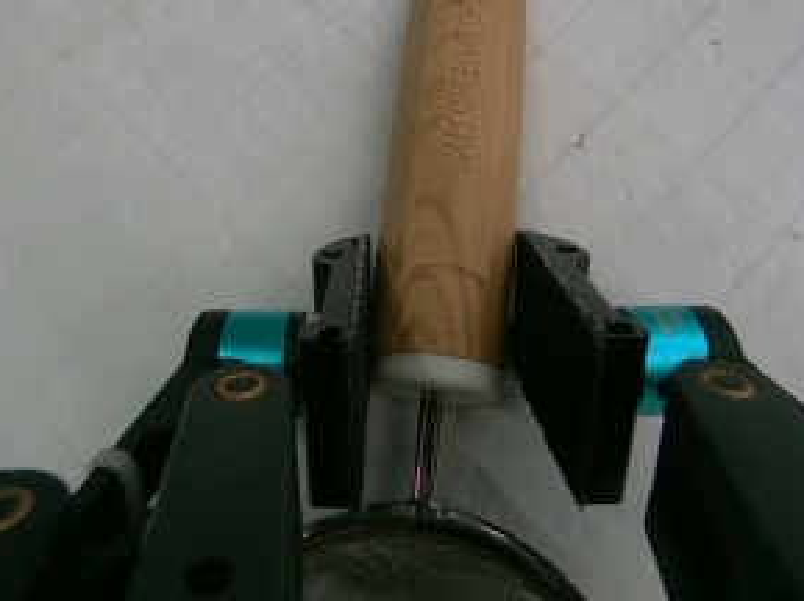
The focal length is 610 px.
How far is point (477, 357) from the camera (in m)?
0.087
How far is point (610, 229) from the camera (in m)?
0.111
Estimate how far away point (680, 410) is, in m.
0.063
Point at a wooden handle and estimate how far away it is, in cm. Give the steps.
Pixel: (449, 218)
Edges: (390, 157), (517, 169)
Size in pixels = √((517 - 390)² + (169 - 157)²) = 128 px
Real size ≈ 2.1 cm
Depth = focal length · real size / size in pixels = 610 · 2.1 / 128 = 10.0 cm
